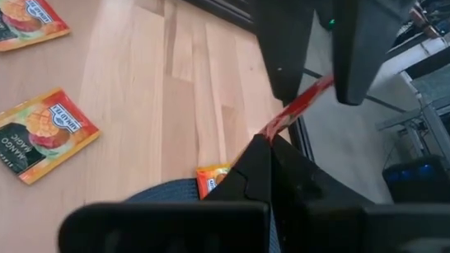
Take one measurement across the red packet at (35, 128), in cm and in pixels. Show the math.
Real size ≈ 6.4 cm
Opposite edges: (19, 105), (59, 163)
Size in pixels = √((59 - 19)² + (163 - 105)²) = 70 px
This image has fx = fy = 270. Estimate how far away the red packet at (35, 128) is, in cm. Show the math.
Depth = focal length × real size / size in pixels = 270 × 6.4 / 70 = 24.7 cm
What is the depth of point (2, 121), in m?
0.23
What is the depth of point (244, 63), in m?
0.49
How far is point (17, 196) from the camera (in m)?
0.21
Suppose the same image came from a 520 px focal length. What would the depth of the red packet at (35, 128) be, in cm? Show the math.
Depth = focal length × real size / size in pixels = 520 × 6.4 / 70 = 47.5 cm
